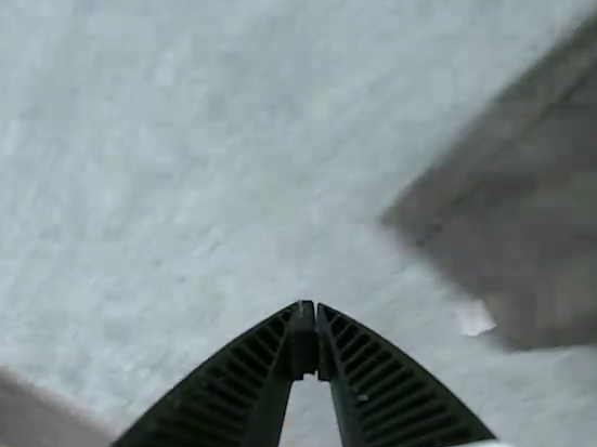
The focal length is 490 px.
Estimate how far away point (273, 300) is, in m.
0.243
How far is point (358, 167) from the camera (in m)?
0.212
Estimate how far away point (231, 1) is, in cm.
18.4
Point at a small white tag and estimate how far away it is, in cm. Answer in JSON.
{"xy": [474, 320], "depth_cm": 23.7}
